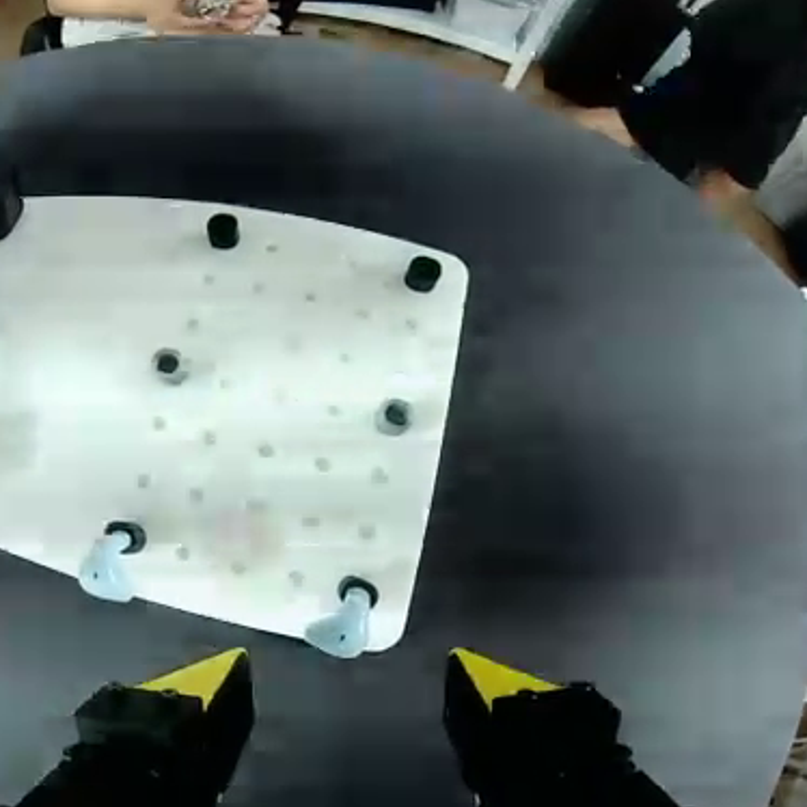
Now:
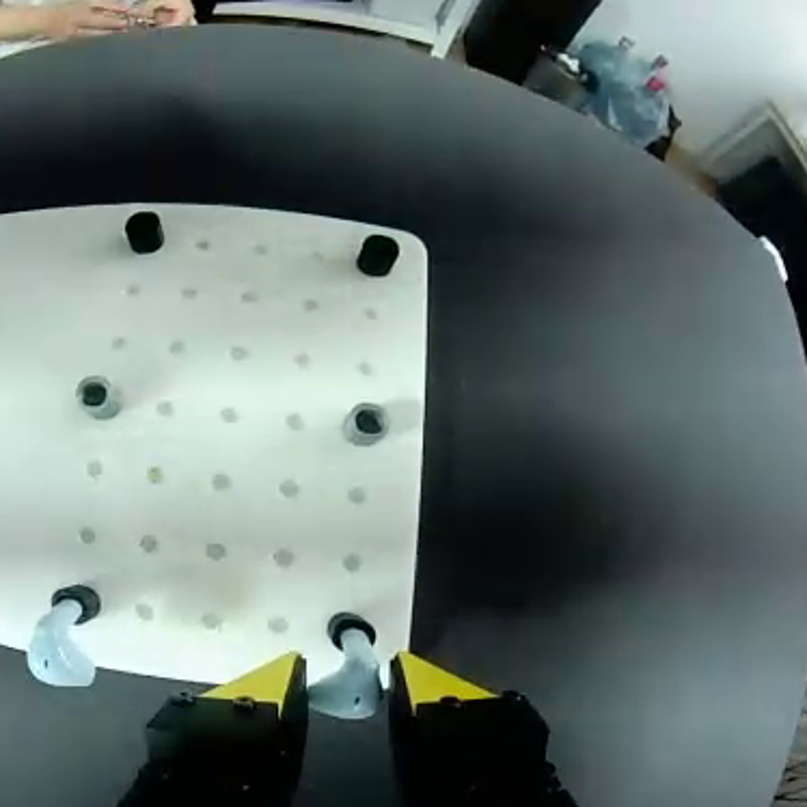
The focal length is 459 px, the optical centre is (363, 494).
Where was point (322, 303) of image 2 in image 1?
[370, 310]
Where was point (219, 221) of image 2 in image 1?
[289, 228]
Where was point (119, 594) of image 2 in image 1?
[163, 535]
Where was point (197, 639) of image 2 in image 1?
[224, 582]
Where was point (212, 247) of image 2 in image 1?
[281, 251]
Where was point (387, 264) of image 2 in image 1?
[430, 282]
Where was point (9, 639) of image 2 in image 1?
[57, 563]
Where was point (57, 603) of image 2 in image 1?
[110, 532]
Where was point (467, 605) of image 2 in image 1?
[468, 582]
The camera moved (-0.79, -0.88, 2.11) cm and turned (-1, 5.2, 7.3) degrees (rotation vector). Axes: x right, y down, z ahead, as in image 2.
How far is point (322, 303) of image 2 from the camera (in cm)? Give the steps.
In image 1: (370, 310)
Lens distortion: too large to triangulate
Depth ≈ 14.1 cm
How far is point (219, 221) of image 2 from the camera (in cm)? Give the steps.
In image 1: (289, 228)
Lens distortion: too large to triangulate
Depth ≈ 13.6 cm
